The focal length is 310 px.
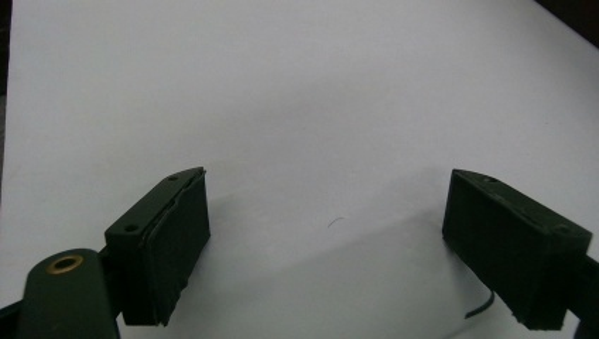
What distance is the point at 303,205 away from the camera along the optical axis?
10.5cm

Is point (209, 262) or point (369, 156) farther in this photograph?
point (369, 156)

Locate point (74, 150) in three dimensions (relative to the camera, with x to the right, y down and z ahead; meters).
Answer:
(-0.086, -0.007, 0.116)

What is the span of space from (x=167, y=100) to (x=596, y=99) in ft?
0.579

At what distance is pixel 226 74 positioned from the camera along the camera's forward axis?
132 millimetres

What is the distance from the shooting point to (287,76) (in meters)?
0.131

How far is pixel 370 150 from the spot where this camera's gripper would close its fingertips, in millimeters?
22

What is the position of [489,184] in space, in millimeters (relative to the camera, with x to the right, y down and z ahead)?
(48, 4, 77)

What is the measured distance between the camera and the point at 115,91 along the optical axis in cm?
12.9

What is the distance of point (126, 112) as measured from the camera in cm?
12.4

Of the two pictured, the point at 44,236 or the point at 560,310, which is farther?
the point at 44,236

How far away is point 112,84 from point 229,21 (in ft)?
0.198

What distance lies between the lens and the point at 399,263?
97 millimetres

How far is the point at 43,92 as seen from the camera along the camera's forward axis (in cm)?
12.9

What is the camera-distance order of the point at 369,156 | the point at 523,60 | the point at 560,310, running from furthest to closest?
the point at 523,60 > the point at 369,156 > the point at 560,310

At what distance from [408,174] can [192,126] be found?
0.084 meters

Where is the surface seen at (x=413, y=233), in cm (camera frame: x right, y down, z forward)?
(3.8, 2.1, 10.1)

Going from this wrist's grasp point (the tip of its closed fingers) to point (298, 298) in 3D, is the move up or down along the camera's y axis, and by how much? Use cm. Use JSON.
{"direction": "down", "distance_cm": 3.3}

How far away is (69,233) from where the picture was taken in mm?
95

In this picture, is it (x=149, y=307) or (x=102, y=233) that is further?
(x=102, y=233)

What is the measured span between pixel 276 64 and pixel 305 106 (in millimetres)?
27

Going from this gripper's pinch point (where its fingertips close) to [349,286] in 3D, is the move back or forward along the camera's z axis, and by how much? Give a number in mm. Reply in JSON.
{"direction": "back", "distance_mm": 19}

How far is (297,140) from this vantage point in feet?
0.383

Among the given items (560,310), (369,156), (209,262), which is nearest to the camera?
(560,310)

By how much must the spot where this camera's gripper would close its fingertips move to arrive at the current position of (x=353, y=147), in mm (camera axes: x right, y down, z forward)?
(10, -15, 3)

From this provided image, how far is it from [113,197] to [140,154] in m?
0.018

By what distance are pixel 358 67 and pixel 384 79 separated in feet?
0.043
